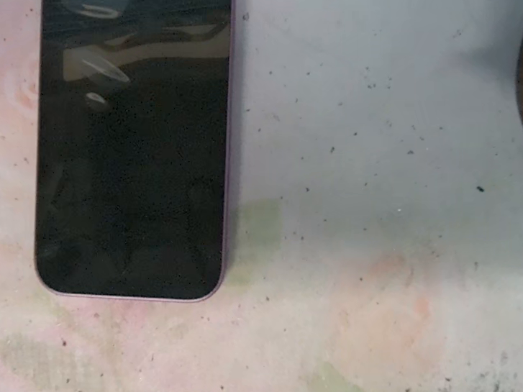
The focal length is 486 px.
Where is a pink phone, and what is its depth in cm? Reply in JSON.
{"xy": [137, 79], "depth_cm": 17.6}
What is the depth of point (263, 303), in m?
0.18
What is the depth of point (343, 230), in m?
0.18
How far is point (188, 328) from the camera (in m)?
0.18
